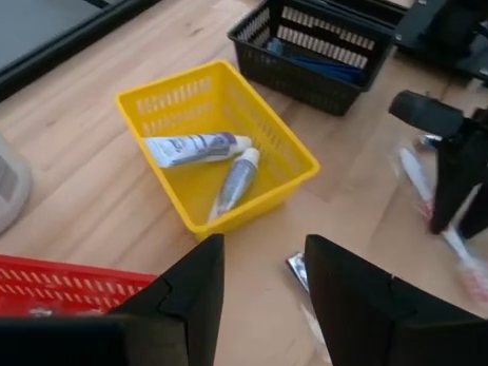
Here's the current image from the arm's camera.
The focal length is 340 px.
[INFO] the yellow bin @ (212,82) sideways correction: 3.4cm left
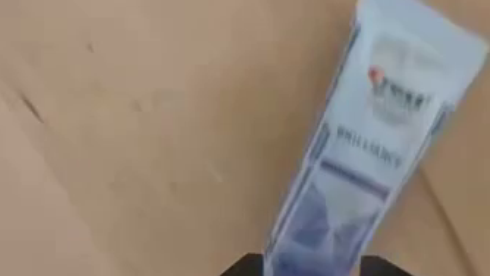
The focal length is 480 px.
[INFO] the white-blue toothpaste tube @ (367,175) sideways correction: 1.2cm right
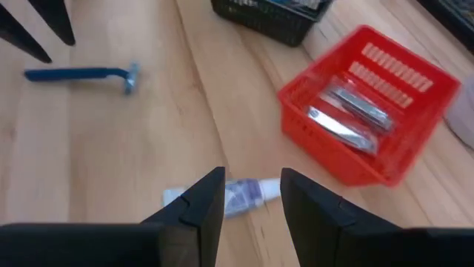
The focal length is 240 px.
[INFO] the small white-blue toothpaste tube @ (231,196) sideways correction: 1.4cm left
